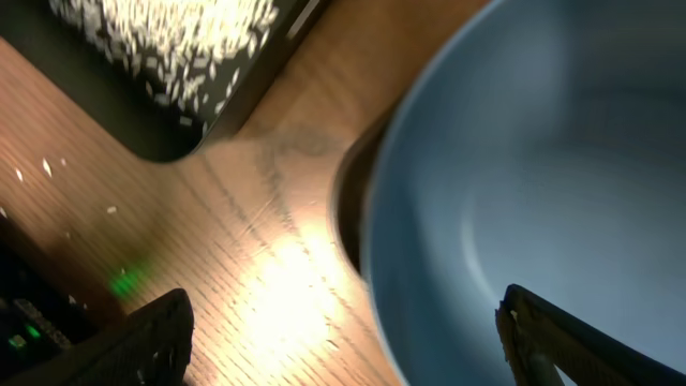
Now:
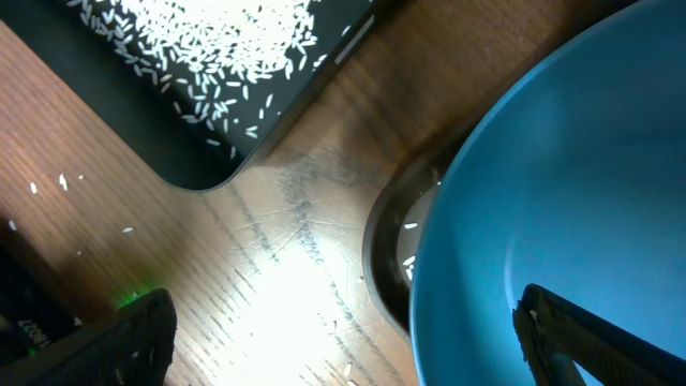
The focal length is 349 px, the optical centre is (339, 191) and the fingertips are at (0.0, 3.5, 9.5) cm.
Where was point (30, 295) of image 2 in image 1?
[24, 276]
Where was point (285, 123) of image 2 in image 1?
[250, 98]
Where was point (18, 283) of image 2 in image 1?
[13, 267]
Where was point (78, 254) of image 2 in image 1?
[67, 236]
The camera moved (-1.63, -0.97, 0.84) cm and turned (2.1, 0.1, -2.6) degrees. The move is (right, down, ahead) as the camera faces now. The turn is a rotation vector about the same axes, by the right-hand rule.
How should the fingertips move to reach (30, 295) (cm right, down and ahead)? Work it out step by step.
In image 1: (24, 276)
Lens distortion: small
Corrected for the turn = (24, 276) rotated by (-2.1, -0.1, 2.6) degrees = (16, 275)
Shift in y = 275 − 295 = -20 px
Pixels from centre = 275 − 191 = 84 px
Depth = (focal length × move down − pixels from centre × move ahead) / shift = (349 × (-0.97) − 84 × 0.84) / (-20) = (-338.53 − 70.56) / (-20) = -409.09 / (-20) = 20.5 cm
Right of the camera ≈ -18.4 cm
Down from the camera ≈ 6.2 cm
Offset = (right, down, depth) − fingertips = (-18.4, 6.2, 20.5) − (0.0, 3.5, 9.5) = (-18.4, 2.7, 11.0) cm
Between the fingers? no
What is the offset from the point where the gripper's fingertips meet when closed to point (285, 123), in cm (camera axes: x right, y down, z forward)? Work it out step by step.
In image 1: (250, 98)
Lens distortion: small
Corrected for the turn = (250, 98) rotated by (-2.1, -0.1, 2.6) degrees = (254, 108)
Shift in x = 254 − 285 = -31 px
Pixels from centre = 254 − 339 = -85 px
Depth = (focal length × move right − pixels from centre × move ahead) / shift = (349 × (-1.63) − (-85) × 0.84) / (-31) = (-568.87 − (-71.4)) / (-31) = -497.47 / (-31) = 16.0 cm
Right of the camera = (x − centre x) × depth / focal length = (285 − 339) × 16.0 / 349 = -2.5 cm
Down from the camera = (y − centre y) × depth / focal length = (123 − 191) × 16.0 / 349 = -3.1 cm
Offset = (right, down, depth) − fingertips = (-2.5, -3.1, 16.0) − (0.0, 3.5, 9.5) = (-2.5, -6.6, 6.5) cm
Between the fingers? no
